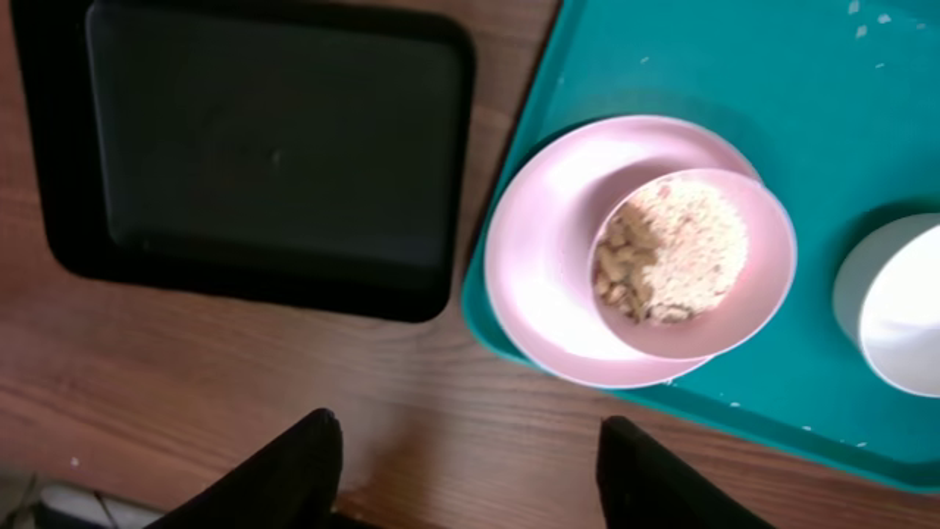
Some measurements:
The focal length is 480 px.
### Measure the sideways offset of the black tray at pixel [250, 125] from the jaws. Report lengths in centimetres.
left: 14.8 cm

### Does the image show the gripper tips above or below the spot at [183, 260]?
below

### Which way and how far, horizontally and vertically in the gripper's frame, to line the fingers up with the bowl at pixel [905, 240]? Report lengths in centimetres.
right: 26.5 cm; down: 4.0 cm

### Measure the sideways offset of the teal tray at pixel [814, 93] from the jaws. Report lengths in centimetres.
right: 21.3 cm

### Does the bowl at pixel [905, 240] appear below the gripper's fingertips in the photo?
no

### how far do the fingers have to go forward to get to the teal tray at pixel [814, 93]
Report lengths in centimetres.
approx. 24.0 cm

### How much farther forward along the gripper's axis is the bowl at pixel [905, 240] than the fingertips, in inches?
approx. 7.7 in

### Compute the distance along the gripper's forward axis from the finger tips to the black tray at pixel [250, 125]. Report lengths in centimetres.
approx. 25.6 cm

